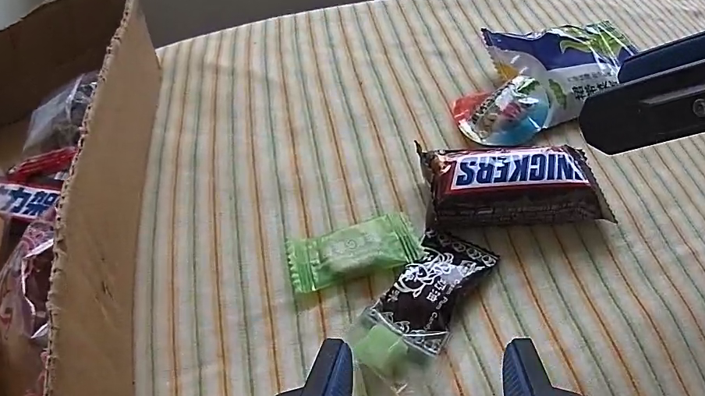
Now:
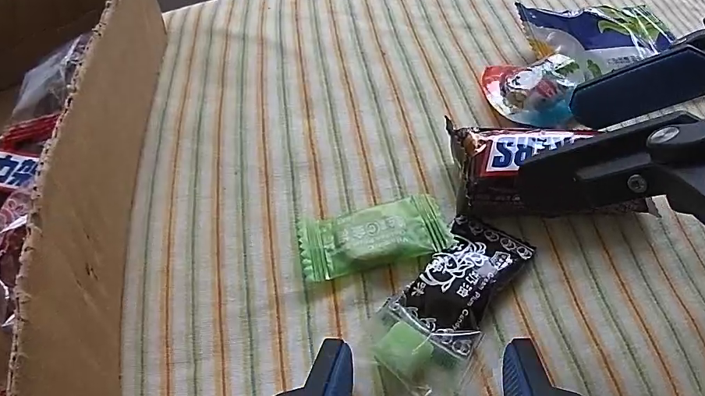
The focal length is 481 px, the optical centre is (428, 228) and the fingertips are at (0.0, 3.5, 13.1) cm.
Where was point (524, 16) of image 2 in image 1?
[489, 41]
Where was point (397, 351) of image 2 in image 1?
[374, 351]
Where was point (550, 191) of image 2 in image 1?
[514, 203]
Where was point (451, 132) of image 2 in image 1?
[420, 155]
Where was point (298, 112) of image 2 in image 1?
[284, 141]
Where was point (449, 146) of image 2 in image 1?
[420, 167]
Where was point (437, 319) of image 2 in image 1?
[410, 322]
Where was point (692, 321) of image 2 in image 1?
[648, 316]
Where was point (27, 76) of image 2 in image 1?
[34, 114]
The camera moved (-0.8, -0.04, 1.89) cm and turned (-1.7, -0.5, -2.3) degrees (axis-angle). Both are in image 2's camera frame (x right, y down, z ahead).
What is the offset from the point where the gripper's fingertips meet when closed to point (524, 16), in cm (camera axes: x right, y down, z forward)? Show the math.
In image 1: (489, 41)
Lens distortion: too large to triangulate
Depth ≈ 20.7 cm
Right of the camera ≈ 4.5 cm
Down from the camera ≈ -9.9 cm
From the fingertips = (right, down, depth) − fingertips = (4.5, -9.9, 20.7) − (0.0, 3.5, 13.1) = (4.5, -13.4, 7.6) cm
Between the fingers? no
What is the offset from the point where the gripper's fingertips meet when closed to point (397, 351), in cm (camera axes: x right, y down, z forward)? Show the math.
In image 1: (374, 351)
Lens distortion: small
Without the rotation = (374, 351) rotated by (1.7, 0.5, 2.3) degrees = (374, 334)
Parallax in x = 374 − 397 = -23 px
Pixels from centre = 374 − 428 = -54 px
Depth = (focal length × move right − pixels from centre × move ahead) ÷ parallax = (481 × (-0.8) − (-54) × 1.89) ÷ (-23) = (-384.8 − (-102.06)) ÷ (-23) = -282.74 ÷ (-23) = 12.3 cm
Right of the camera = (x − centre x) × depth ÷ focal length = (397 − 428) × 12.3 ÷ 481 = -0.8 cm
Down from the camera = (y − centre y) × depth ÷ focal length = (351 − 228) × 12.3 ÷ 481 = 3.1 cm
From the fingertips = (right, down, depth) − fingertips = (-0.8, 3.1, 12.3) − (0.0, 3.5, 13.1) = (-0.8, -0.4, -0.8) cm
Between the fingers? yes
